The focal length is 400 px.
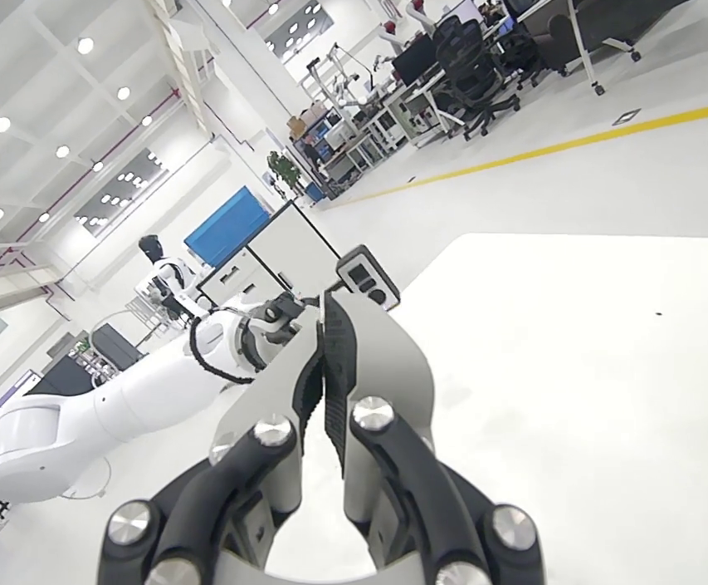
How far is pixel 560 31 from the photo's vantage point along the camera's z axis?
11.084ft

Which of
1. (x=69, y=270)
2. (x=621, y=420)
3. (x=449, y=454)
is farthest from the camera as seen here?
(x=69, y=270)

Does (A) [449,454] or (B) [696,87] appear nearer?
(A) [449,454]

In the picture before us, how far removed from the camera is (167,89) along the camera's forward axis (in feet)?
19.394

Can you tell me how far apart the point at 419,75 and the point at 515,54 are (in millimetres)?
1022

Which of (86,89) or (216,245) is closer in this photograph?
(216,245)

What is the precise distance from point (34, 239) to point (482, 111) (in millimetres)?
6374

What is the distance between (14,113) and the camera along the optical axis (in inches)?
154.30

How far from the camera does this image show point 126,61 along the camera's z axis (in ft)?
15.946

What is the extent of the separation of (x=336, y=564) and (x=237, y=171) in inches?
256.97

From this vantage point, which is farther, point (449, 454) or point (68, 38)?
point (68, 38)

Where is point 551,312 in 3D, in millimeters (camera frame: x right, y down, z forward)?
(205, 19, 425)

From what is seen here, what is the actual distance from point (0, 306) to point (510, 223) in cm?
642.4

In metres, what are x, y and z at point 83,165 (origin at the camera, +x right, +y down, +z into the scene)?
(-4.052, -1.968, 5.601)

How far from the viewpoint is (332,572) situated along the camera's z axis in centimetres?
35.6

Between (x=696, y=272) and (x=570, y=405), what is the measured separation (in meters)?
0.152

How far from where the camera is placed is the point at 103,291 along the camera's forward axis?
5566 mm

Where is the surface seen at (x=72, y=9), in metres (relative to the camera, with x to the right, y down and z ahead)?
(-2.799, -2.879, 3.656)

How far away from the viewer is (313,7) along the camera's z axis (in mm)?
6382

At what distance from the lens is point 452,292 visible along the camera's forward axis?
1.935ft

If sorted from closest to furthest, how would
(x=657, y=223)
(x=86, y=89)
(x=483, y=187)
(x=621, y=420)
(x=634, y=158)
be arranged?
(x=621, y=420) → (x=657, y=223) → (x=634, y=158) → (x=483, y=187) → (x=86, y=89)

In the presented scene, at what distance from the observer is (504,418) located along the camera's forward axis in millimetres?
362

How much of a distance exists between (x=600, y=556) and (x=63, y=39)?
5.577 metres
